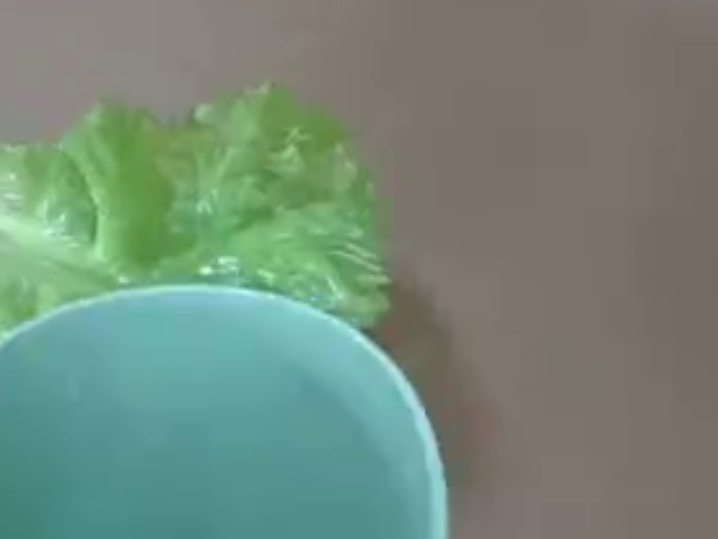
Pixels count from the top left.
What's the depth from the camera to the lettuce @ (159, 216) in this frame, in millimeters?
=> Approx. 307 mm
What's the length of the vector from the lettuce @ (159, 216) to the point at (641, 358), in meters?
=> Approx. 0.154 m
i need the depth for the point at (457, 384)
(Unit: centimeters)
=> Approx. 32.3 cm
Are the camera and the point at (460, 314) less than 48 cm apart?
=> Yes
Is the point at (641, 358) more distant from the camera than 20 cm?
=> Yes
